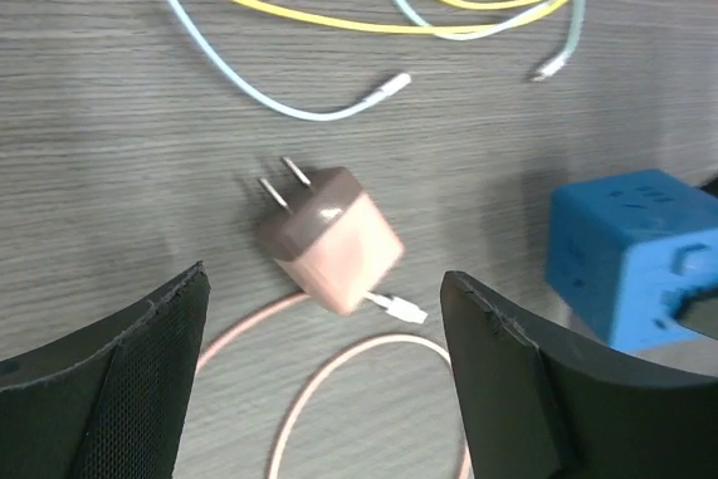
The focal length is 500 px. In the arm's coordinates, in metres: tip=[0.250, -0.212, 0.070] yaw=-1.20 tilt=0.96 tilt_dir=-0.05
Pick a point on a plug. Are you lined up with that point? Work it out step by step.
Plug: pixel (328, 238)
Spot straight below the gripper: (271, 264)
Gap right in the picture: about 0.017 m
Gap up in the picture: about 0.011 m
Picture right, in the arm's axes = (cos(yaw), sin(yaw)) = (cos(-1.20), sin(-1.20)) = (0.362, -0.932)
Picture up, in the arm's axes = (-sin(yaw), cos(yaw)) = (0.932, 0.362)
Move = gap right * picture right + gap up * picture up = 0.017 * (0.362, -0.932) + 0.011 * (0.932, 0.362) = (0.016, -0.012) m
New position = tip + move = (0.250, -0.212) + (0.016, -0.012) = (0.266, -0.224) m
Distance to move = sqrt(0.016^2 + (-0.012)^2) = 0.02000 m
Lined up (within 0.02 m)? 0.02000 >= 0.02, so no
